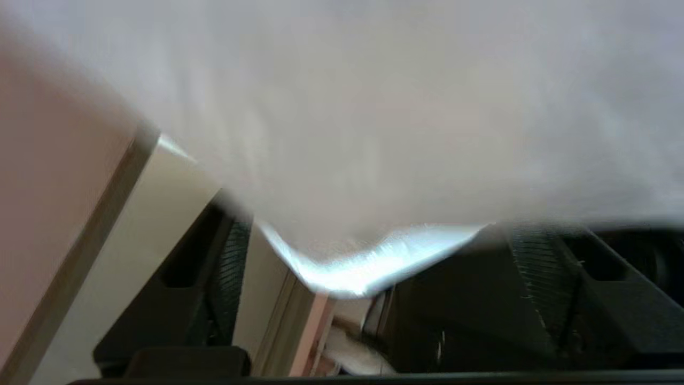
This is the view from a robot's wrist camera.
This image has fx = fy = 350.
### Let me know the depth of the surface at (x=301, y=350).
33.8 in.

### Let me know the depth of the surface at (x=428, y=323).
14.9 in.

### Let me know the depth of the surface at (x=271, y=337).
32.9 in.

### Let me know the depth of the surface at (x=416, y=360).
14.3 in.

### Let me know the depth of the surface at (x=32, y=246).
11.1 in.

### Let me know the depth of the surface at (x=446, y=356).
13.6 in.

